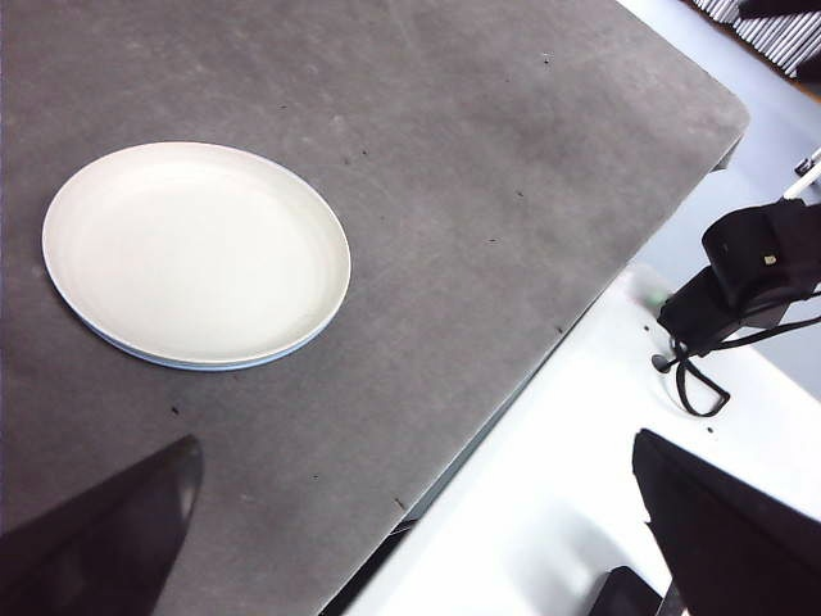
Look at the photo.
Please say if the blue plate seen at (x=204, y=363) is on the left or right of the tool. Relative to my fingers, the blue plate seen at (x=204, y=363) is on my left.
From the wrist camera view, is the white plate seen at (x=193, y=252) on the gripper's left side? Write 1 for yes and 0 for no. 1
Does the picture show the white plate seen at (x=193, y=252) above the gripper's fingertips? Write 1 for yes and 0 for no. 1.
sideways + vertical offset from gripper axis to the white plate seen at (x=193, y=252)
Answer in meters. The sideways and vertical offset from the gripper's axis to the white plate seen at (x=193, y=252) is 0.172 m to the left and 0.043 m down.
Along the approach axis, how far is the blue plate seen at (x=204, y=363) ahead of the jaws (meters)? The forward offset of the blue plate seen at (x=204, y=363) from the gripper's fingertips along the gripper's pointing direction is 0.241 m.
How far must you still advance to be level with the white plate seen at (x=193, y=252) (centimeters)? The axial distance from the jaws to the white plate seen at (x=193, y=252) is 32.1 cm.
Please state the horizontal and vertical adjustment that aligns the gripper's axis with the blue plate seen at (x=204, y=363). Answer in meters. Aligning the claw with the blue plate seen at (x=204, y=363) in the gripper's frame takes 0.142 m to the left and 0.097 m down.
